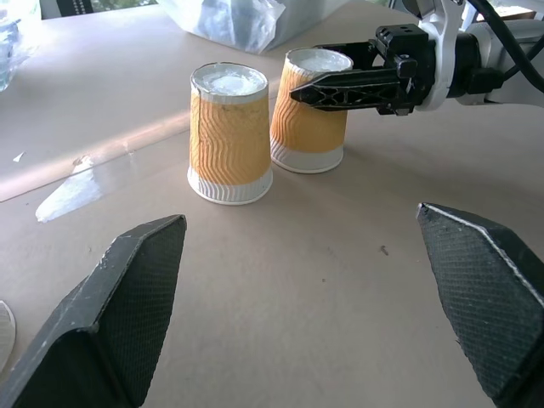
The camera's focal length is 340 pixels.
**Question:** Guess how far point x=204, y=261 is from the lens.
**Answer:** Approximately 212mm.

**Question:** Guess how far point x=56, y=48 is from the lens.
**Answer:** Approximately 451mm.

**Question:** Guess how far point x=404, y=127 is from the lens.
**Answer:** Approximately 361mm.

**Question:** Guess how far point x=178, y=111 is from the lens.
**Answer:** Approximately 350mm.

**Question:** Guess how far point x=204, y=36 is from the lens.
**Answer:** Approximately 480mm.

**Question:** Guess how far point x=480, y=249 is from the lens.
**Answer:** Approximately 72mm.

